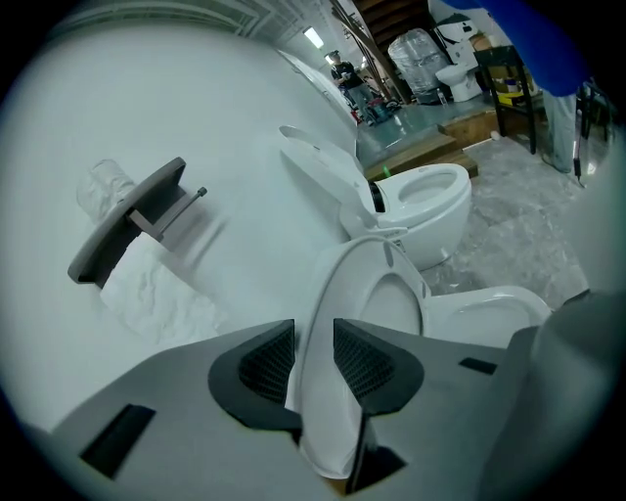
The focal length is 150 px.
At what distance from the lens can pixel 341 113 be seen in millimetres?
2332

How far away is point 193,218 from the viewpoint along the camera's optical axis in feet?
1.066

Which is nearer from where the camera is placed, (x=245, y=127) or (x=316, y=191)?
(x=245, y=127)

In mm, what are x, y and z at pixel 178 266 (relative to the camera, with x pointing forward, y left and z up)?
(277, 316, -43)

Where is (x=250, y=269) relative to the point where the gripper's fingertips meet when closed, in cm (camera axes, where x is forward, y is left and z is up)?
(30.4, 18.9, -0.8)

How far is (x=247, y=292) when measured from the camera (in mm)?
390

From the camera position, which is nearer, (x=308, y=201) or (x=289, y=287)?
(x=289, y=287)

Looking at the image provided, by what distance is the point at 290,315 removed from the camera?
46.5 centimetres

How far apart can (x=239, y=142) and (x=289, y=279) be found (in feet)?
1.879

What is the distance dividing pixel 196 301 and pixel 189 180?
1.134ft

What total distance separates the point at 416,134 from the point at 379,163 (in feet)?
2.107

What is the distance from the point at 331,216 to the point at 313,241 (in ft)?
0.764

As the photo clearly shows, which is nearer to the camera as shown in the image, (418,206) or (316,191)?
(418,206)

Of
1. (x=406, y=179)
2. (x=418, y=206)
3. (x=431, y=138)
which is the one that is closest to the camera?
(x=418, y=206)

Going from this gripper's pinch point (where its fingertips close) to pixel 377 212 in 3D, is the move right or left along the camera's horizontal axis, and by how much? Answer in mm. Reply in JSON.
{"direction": "right", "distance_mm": 288}

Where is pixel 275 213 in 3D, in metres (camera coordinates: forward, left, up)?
(0.532, 0.137, 0.130)

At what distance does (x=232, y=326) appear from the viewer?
13.05 inches

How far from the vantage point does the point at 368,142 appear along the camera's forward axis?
2044mm

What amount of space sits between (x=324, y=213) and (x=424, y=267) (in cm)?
68.5

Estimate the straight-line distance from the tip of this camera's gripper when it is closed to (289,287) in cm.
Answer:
40.4

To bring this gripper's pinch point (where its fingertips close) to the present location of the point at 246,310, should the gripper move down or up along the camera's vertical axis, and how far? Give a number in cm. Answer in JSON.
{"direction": "down", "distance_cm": 11.9}

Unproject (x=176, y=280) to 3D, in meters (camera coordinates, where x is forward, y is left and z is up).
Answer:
(0.192, 0.226, -0.053)

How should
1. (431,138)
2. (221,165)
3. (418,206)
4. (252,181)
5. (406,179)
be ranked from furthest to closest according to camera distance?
(431,138) → (406,179) → (418,206) → (252,181) → (221,165)

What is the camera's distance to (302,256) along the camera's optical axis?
0.575 metres

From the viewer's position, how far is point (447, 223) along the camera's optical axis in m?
0.524

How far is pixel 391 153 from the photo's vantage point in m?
1.442

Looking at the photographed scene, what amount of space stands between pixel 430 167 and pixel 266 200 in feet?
2.908
